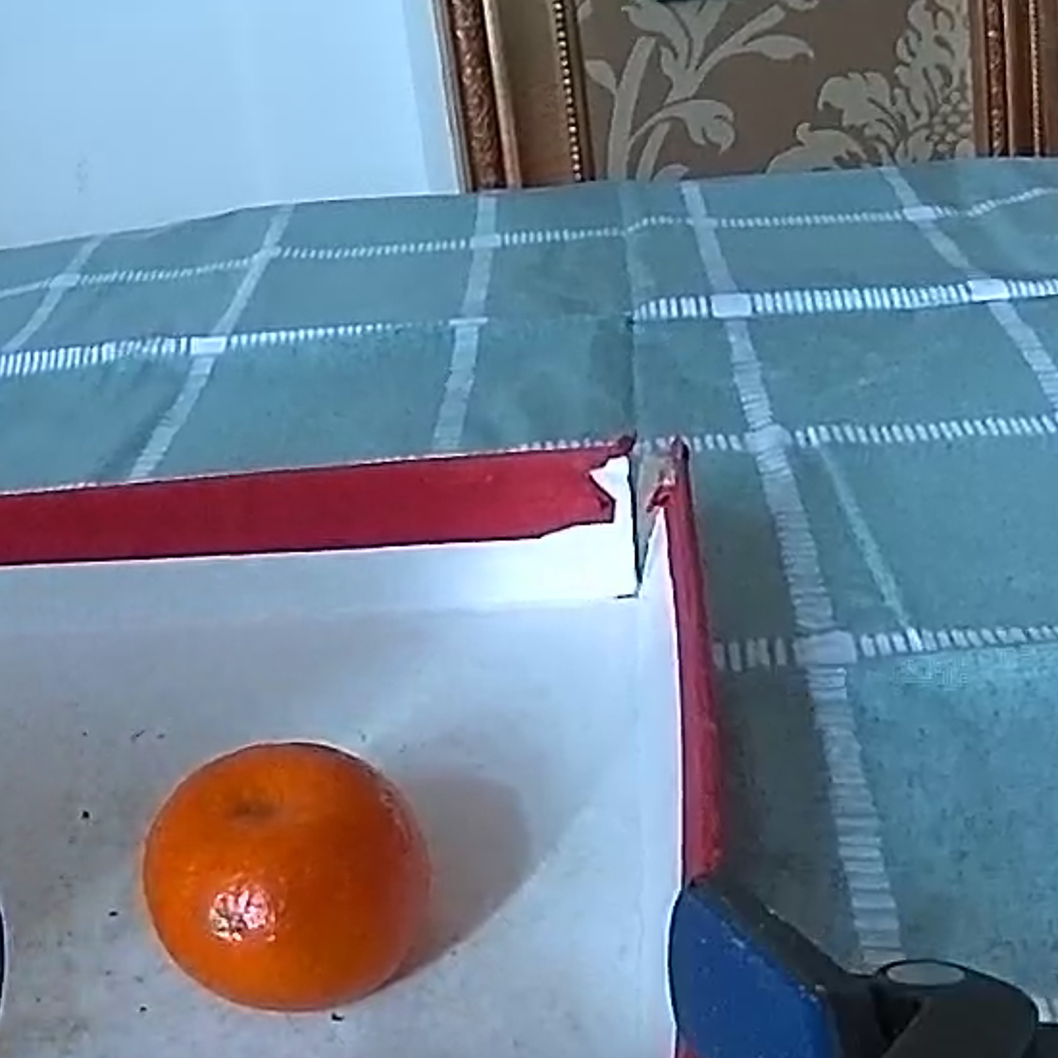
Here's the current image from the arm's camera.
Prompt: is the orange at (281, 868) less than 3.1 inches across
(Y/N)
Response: Y

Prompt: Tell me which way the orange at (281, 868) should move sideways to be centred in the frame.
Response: right

